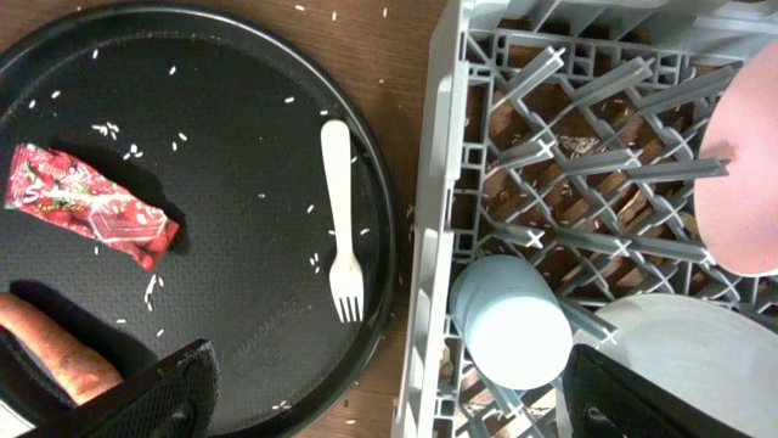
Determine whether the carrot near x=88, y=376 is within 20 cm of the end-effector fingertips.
No.

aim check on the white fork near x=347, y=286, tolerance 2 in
No.

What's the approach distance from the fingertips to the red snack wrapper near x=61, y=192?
0.210 m.

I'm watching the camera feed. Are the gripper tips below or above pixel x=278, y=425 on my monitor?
Above.

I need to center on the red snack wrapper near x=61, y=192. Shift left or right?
Left.

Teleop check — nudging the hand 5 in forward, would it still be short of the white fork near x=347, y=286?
Yes.

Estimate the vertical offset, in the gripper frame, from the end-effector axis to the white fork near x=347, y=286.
0.109 m down.

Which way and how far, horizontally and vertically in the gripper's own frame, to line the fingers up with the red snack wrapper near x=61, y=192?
0.253 m to the left; 0.037 m down.

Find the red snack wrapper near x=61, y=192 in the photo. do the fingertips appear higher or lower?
Lower.

